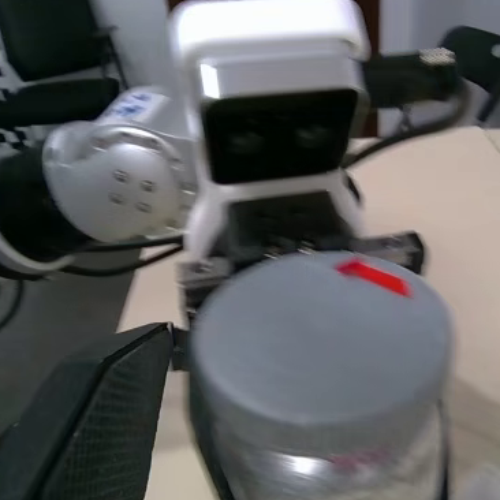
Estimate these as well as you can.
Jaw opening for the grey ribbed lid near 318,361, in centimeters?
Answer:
Approx. 4.7 centimeters.
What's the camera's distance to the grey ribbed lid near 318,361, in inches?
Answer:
Approx. 3.8 inches.
